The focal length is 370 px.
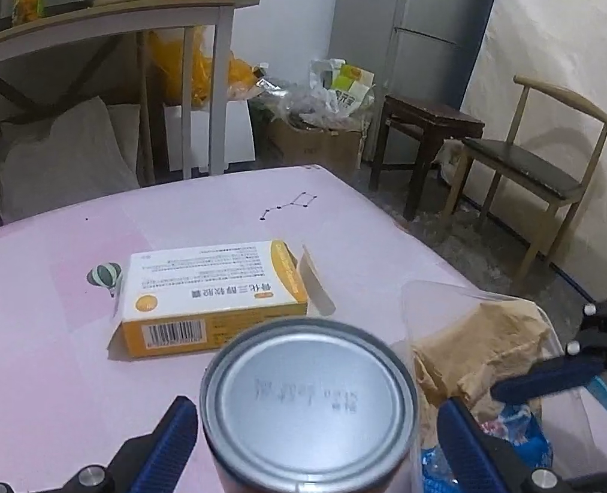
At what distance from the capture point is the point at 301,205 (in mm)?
398

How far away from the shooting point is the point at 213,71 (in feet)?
2.227

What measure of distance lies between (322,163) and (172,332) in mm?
1318

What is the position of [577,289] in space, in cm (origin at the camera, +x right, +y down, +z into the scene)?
(111.7, 12.7, 119.8)

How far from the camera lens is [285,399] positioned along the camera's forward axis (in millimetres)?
98

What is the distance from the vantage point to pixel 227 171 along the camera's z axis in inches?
62.11

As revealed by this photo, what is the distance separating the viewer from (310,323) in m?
0.125

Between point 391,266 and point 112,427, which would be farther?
point 391,266

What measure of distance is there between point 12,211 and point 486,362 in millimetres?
1164

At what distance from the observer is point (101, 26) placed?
20.09 inches

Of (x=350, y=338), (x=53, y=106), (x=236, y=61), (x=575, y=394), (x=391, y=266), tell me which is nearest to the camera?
(x=350, y=338)

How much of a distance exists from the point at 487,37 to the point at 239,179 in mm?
1685

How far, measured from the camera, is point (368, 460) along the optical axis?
82 mm

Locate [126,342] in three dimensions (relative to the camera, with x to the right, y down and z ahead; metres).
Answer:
(-0.110, 0.055, 0.203)

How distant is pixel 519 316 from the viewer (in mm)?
191

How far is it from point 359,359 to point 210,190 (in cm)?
34.3

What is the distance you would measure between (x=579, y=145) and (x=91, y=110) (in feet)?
5.835

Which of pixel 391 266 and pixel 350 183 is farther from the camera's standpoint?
pixel 350 183

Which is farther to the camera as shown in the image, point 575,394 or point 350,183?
point 350,183

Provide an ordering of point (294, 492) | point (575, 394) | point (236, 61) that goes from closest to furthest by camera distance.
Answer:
point (294, 492), point (575, 394), point (236, 61)

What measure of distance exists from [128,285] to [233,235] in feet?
0.425

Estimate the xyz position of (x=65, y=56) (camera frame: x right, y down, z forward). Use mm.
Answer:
(-995, -863, 1175)

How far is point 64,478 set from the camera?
0.134 meters
